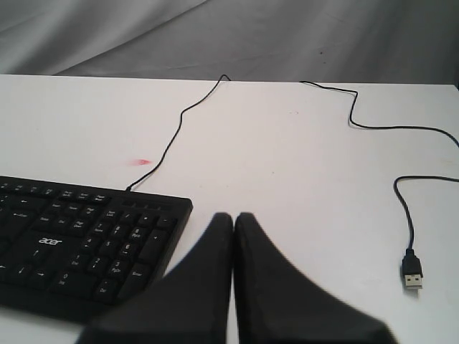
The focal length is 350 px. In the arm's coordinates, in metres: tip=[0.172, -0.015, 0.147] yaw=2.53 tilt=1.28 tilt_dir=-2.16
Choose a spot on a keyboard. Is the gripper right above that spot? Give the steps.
Keyboard: pixel (83, 247)
Where the gripper would land: below the image
Gap right in the image ≈ -0.137 m
Gap up in the image ≈ 0.131 m
Image right, in the arm's axes = (cos(yaw), sin(yaw)) = (cos(2.53), sin(2.53)) = (-0.819, 0.574)
Image up, in the arm's axes = (-sin(yaw), cos(yaw)) = (-0.574, -0.819)
Move = gap right × image right + gap up × image up = -0.137 × (-0.819, 0.574) + 0.131 × (-0.574, -0.819) = (0.037, -0.186) m
Goal = tip + move = (0.172, -0.015) + (0.037, -0.186) = (0.209, -0.201) m
Distance to move = √(0.037² + (-0.186)²) = 0.190 m
Lined up (within 0.02 m)? 0.190 ≥ 0.02, so no
